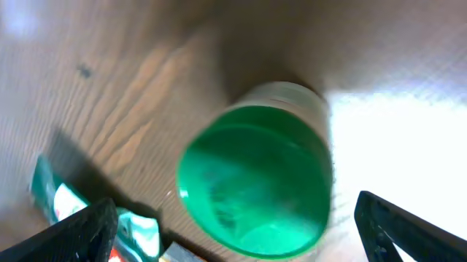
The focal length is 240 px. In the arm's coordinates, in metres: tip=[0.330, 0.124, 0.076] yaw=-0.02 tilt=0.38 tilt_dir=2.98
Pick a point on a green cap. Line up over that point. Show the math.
Green cap: pixel (255, 181)
Going straight down, the gripper lands at: (230, 216)
Gap right in the picture ≈ 0.010 m
Gap up in the picture ≈ 0.019 m
Picture right, in the arm's axes = (cos(yaw), sin(yaw)) = (cos(-0.02), sin(-0.02)) = (1.000, -0.020)
Picture up, in the arm's axes = (-sin(yaw), cos(yaw)) = (0.020, 1.000)
Move = gap right * picture right + gap up * picture up = 0.010 * (1.000, -0.020) + 0.019 * (0.020, 1.000) = (0.010, 0.019) m
Goal = tip + move = (0.330, 0.124) + (0.010, 0.019) = (0.340, 0.143) m
Distance to move = sqrt(0.010^2 + 0.019^2) = 0.021 m
Already lined up (within 0.02 m)? 0.021 >= 0.02, so no
